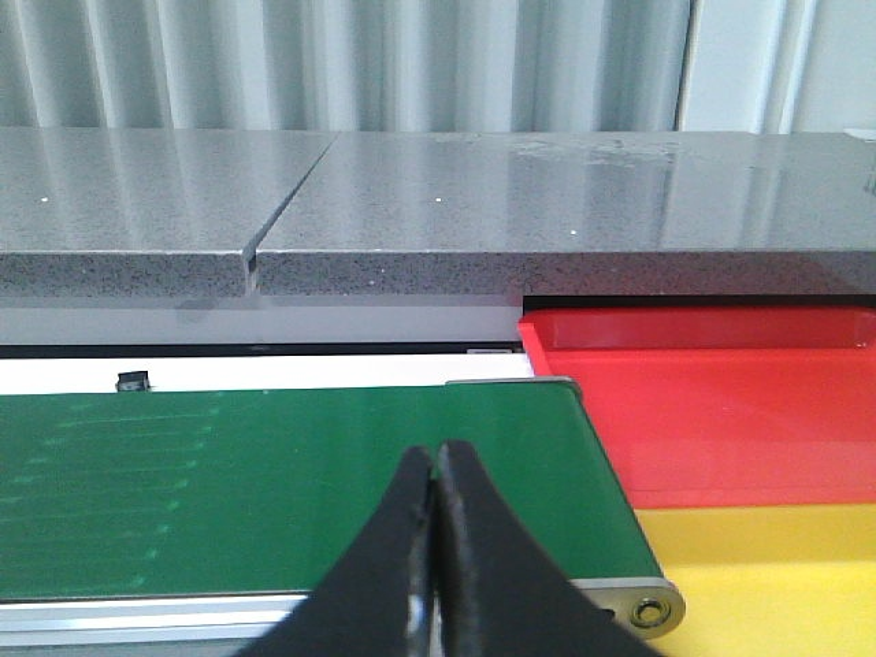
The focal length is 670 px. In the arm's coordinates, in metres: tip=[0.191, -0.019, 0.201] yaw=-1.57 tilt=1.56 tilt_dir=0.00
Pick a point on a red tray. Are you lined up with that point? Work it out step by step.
Red tray: at (722, 407)
Where the gripper would land if lowered straight down: below the image
Offset right in the image ≈ 0.203 m
Offset up in the image ≈ 0.338 m
Image right, in the arm's axes = (cos(yaw), sin(yaw)) = (cos(-1.57), sin(-1.57)) = (0.001, -1.000)
Image up, in the arm's axes = (-sin(yaw), cos(yaw)) = (1.000, 0.001)
Move = offset right × image right + offset up × image up = 0.203 × (0.001, -1.000) + 0.338 × (1.000, 0.001) = (0.338, -0.203) m
New position = tip + move = (0.191, -0.019) + (0.338, -0.203) = (0.529, -0.222) m
Length of the move = √(0.338² + (-0.203)²) = 0.394 m
Lined up (within 0.02 m)? 0.394 ≥ 0.02, so no
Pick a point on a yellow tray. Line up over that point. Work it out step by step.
Yellow tray: at (776, 581)
Where the gripper would land if lowered straight down: below the image
Offset right in the image ≈ 0.168 m
Offset up in the image ≈ 0.175 m
Image right, in the arm's axes = (cos(yaw), sin(yaw)) = (cos(-1.57), sin(-1.57)) = (0.001, -1.000)
Image up, in the arm's axes = (-sin(yaw), cos(yaw)) = (1.000, 0.001)
Move = offset right × image right + offset up × image up = 0.168 × (0.001, -1.000) + 0.175 × (1.000, 0.001) = (0.175, -0.168) m
New position = tip + move = (0.191, -0.019) + (0.175, -0.168) = (0.366, -0.187) m
Length of the move = √(0.175² + (-0.168)²) = 0.243 m
Already lined up (within 0.02 m)? 0.243 ≥ 0.02, so no
